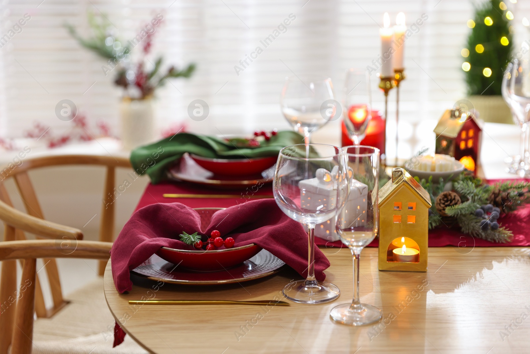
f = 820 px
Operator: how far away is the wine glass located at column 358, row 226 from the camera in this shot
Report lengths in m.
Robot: 1.134
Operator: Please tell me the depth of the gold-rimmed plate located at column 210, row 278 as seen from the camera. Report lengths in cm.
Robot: 125.1
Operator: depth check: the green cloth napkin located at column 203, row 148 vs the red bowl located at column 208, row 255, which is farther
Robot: green cloth napkin
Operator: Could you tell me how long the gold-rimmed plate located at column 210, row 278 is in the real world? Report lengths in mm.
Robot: 236
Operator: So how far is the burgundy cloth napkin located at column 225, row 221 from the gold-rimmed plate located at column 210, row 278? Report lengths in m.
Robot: 0.129
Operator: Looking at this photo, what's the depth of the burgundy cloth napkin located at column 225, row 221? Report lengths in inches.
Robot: 53.1
